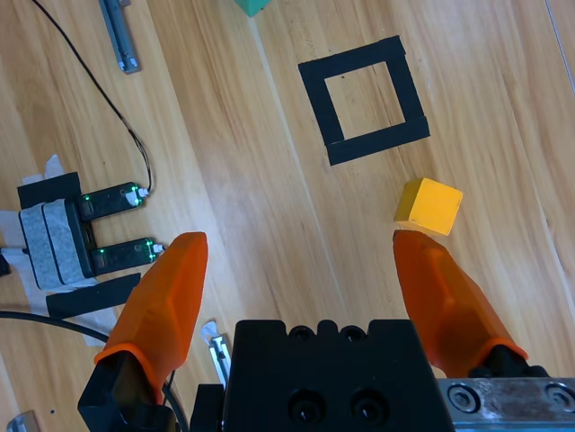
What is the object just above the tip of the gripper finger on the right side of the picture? It is a small cube-shaped block.
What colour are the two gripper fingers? Bright orange
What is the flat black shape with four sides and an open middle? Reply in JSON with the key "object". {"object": "square outline made of black tape"}
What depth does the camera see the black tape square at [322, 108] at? 33.6 centimetres
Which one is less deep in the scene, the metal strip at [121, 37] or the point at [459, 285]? The point at [459, 285]
